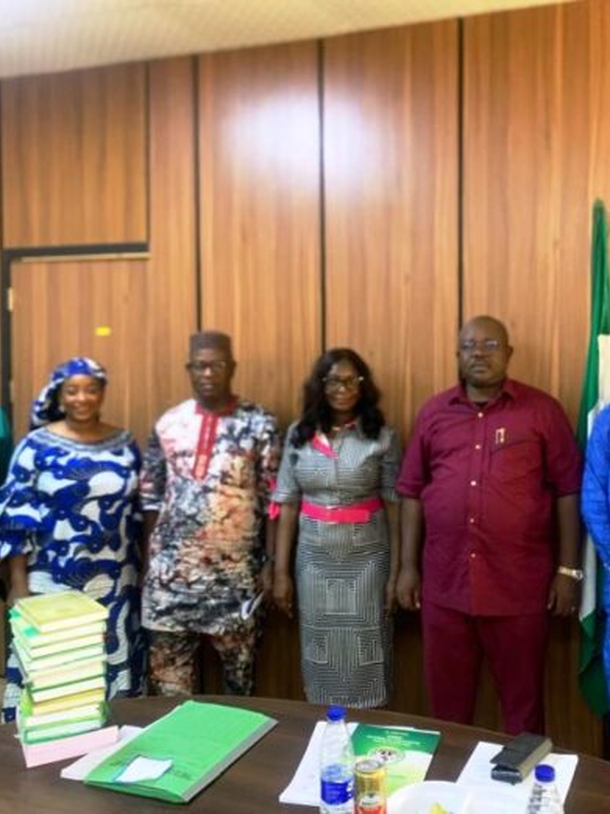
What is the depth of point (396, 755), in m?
1.83
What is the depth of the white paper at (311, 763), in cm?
171.0
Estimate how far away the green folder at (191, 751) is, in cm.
181.6
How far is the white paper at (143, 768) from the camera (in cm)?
174.1
